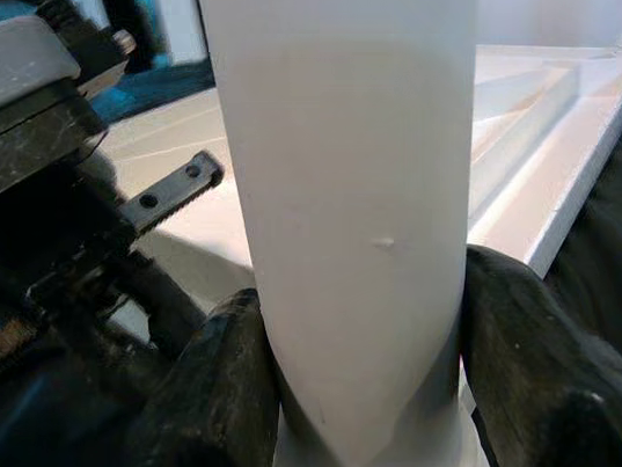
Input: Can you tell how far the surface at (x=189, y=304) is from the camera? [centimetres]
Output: ~13.8cm.
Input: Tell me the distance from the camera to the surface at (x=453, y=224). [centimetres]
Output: ~6.5cm.
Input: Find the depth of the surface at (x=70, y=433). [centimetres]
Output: ~16.6cm.
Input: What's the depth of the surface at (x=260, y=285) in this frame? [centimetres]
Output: ~7.2cm.
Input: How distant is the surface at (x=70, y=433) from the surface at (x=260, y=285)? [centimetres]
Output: ~13.7cm.
